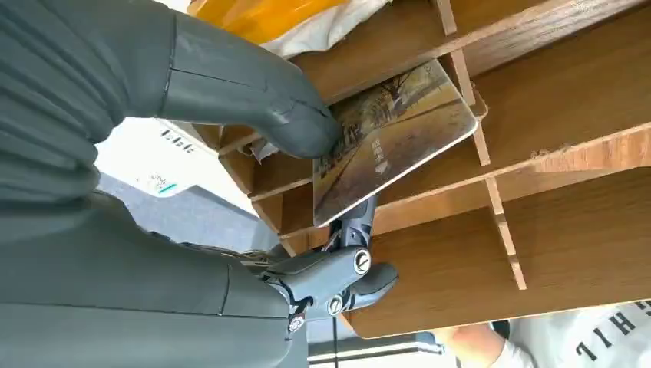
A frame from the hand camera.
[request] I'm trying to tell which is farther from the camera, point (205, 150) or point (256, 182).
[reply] It's point (205, 150).
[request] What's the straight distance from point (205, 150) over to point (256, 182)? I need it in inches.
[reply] Looks like 2.2 inches.
